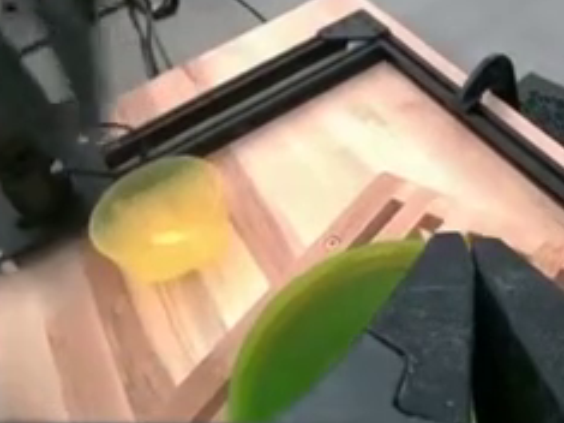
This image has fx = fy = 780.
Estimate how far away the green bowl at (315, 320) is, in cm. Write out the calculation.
Actual size ≈ 8.9 cm
Opposite edges: (229, 405), (392, 242)
Size in pixels = √((392 − 229)² + (405 − 242)²) = 231 px
Distance = focal length × actual size ÷ size in pixels = 780 × 8.9 ÷ 231 = 30.1 cm
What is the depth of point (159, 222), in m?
0.71
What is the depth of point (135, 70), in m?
2.46
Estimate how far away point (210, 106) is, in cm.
83.1
